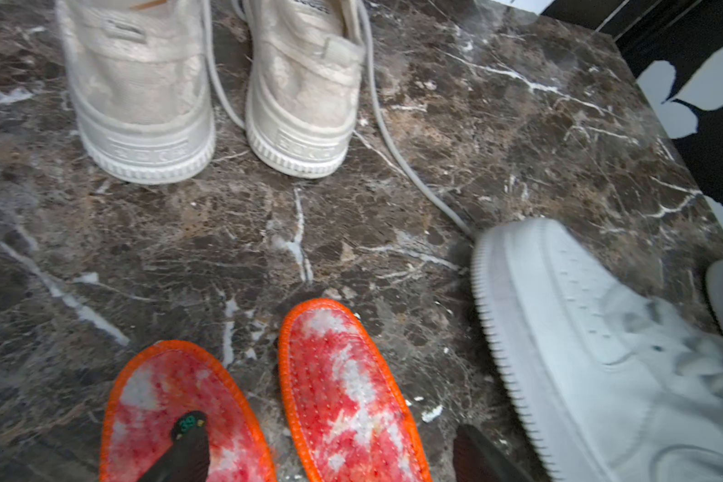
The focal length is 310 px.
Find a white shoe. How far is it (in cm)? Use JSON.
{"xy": [308, 46], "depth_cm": 17.1}
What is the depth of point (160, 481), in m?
0.072
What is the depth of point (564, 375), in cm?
18.4
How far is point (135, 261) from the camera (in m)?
0.185
